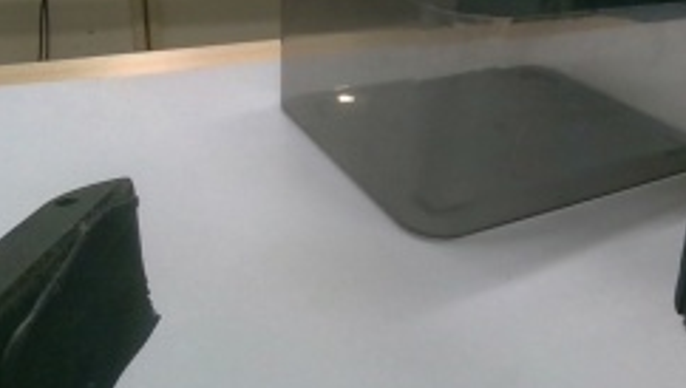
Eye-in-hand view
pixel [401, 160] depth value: 25.8 centimeters
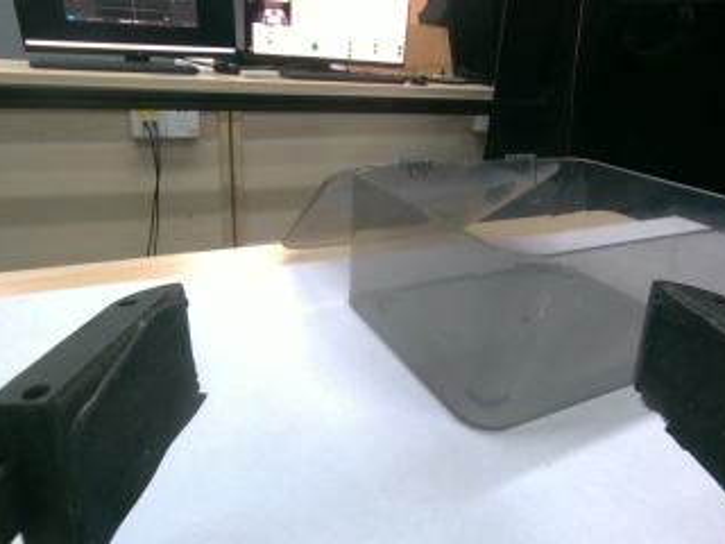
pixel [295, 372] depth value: 28.2 centimeters
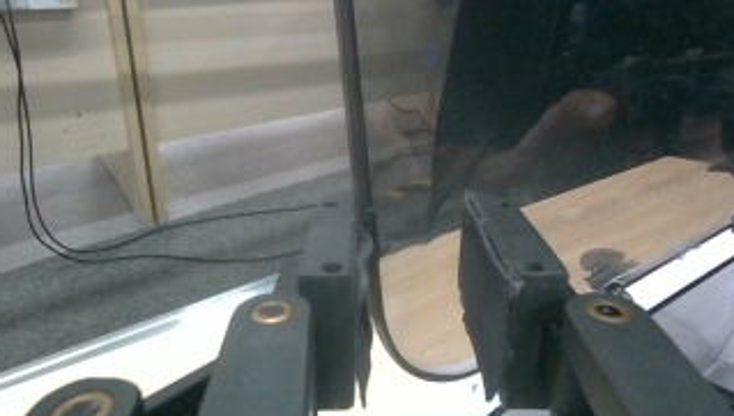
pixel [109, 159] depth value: 141.5 centimeters
